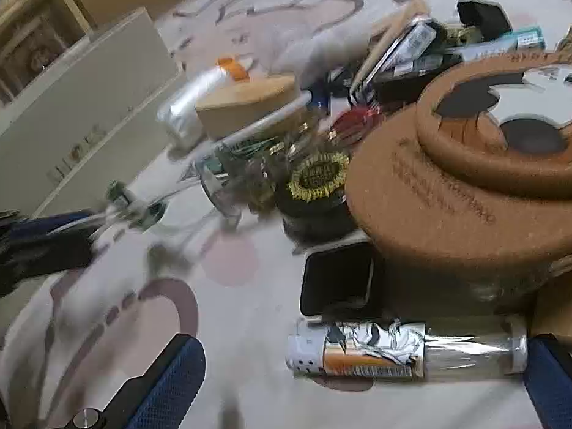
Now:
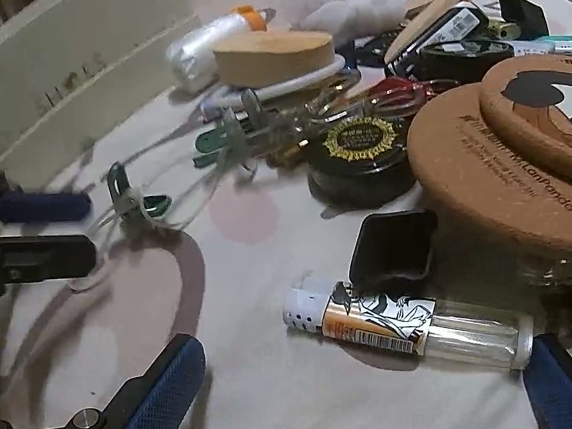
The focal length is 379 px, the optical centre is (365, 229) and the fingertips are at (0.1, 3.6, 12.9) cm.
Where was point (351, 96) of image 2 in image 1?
[321, 132]
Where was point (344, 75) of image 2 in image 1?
[311, 113]
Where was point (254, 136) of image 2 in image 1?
[231, 186]
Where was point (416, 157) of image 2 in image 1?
[349, 191]
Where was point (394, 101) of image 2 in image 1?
[350, 134]
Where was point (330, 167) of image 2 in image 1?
[293, 208]
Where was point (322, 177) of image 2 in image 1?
[288, 217]
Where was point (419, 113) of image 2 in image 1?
[361, 145]
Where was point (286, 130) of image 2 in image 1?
[254, 178]
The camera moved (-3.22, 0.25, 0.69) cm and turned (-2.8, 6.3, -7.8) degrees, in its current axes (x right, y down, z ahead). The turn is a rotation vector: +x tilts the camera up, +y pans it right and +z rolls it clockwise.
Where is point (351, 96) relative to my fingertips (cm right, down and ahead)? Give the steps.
In image 1: (321, 132)
Lens distortion: small
Corrected for the turn = (321, 132) rotated by (2.8, -6.3, 7.8) degrees = (293, 102)
Parallax in x = 293 - 351 = -58 px
Pixels from centre = 293 - 365 = -72 px
Depth = (focal length * move right - pixels from centre * move ahead) / parallax = (379 * (-3.22) - (-72) * 0.69) / (-58) = (-1220.38 - (-49.68)) / (-58) = -1170.7 / (-58) = 20.2 cm
Right of the camera ~ -0.8 cm
Down from the camera ~ -7.4 cm
From the fingertips = (right, down, depth) - fingertips = (-0.8, -7.4, 20.2) - (0.1, 3.6, 12.9) = (-0.9, -11.0, 7.3) cm
Would closing now pinch that exact spot? no
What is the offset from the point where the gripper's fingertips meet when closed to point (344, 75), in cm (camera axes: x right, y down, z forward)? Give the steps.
In image 1: (311, 113)
Lens distortion: small
Corrected for the turn = (311, 113) rotated by (2.8, -6.3, 7.8) degrees = (285, 80)
Parallax in x = 285 - 344 = -59 px
Pixels from centre = 285 - 365 = -80 px
Depth = (focal length * move right - pixels from centre * move ahead) / parallax = (379 * (-3.22) - (-80) * 0.69) / (-59) = (-1220.38 - (-55.2)) / (-59) = -1165.18 / (-59) = 19.7 cm
Right of the camera ~ -1.2 cm
Down from the camera ~ -8.5 cm
From the fingertips = (right, down, depth) - fingertips = (-1.2, -8.5, 19.7) - (0.1, 3.6, 12.9) = (-1.3, -12.1, 6.8) cm
Would closing now pinch that exact spot? no
